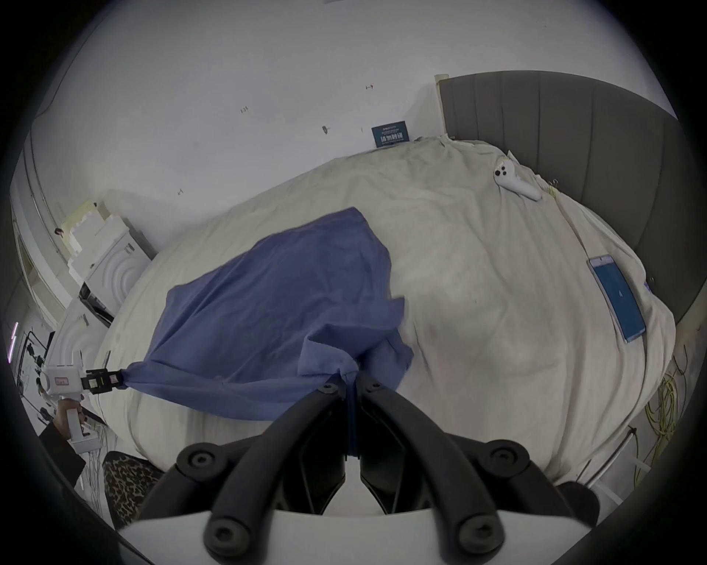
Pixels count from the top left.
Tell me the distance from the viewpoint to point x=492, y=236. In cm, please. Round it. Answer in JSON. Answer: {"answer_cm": 29}
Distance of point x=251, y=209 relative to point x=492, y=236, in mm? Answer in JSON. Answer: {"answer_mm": 846}
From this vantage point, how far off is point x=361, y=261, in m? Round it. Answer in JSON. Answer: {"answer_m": 0.33}
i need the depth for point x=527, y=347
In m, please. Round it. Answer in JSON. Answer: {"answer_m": 0.17}
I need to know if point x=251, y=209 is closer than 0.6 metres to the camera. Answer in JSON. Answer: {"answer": false}
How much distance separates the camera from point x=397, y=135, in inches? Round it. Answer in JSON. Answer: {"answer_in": 35}
